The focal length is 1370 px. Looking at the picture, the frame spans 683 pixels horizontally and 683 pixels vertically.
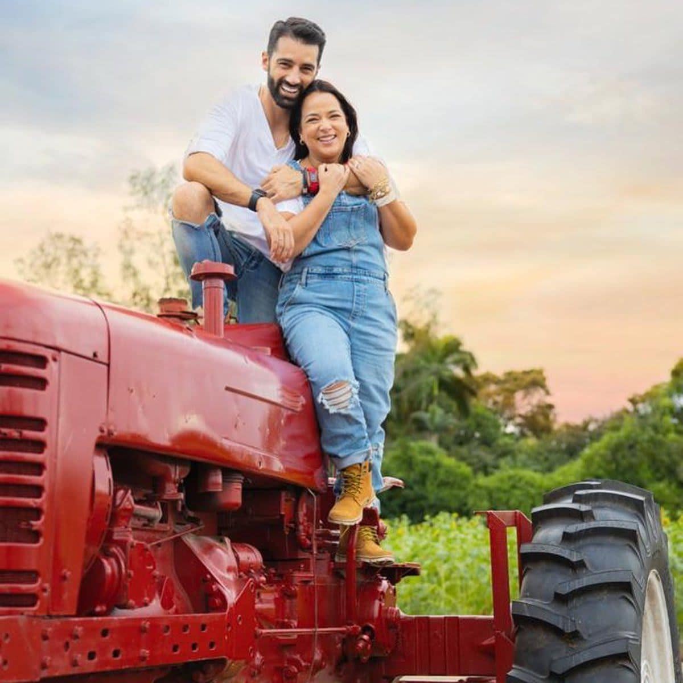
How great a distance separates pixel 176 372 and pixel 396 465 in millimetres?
29254

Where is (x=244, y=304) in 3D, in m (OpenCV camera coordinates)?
(-0.44, -0.17, 6.26)

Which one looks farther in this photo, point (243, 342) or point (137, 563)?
point (243, 342)

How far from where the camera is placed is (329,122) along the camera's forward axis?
6.04 meters

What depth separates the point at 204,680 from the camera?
453 cm

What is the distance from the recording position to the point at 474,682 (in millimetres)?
6430

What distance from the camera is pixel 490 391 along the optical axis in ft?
186

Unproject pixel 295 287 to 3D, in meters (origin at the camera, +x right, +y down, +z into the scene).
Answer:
(-0.20, -0.23, 5.83)

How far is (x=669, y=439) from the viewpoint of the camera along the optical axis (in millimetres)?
33906

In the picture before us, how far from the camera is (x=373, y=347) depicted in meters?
5.84

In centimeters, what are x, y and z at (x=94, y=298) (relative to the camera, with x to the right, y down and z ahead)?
(-79, -14, 436)

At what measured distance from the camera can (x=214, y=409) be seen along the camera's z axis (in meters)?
4.67

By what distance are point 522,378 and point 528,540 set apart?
50811 millimetres

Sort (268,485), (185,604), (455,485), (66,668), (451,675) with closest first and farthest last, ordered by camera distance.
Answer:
(66,668)
(185,604)
(268,485)
(451,675)
(455,485)

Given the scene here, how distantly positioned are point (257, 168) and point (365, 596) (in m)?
2.02

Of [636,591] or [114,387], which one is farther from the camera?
[636,591]

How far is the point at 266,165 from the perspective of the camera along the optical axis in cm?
635

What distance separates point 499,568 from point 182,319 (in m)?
2.00

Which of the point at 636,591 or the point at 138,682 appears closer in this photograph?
the point at 138,682

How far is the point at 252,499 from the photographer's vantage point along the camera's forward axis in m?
5.32

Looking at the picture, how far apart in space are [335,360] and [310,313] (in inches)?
11.2

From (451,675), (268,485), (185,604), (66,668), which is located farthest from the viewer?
(451,675)

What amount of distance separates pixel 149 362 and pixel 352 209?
6.00 feet
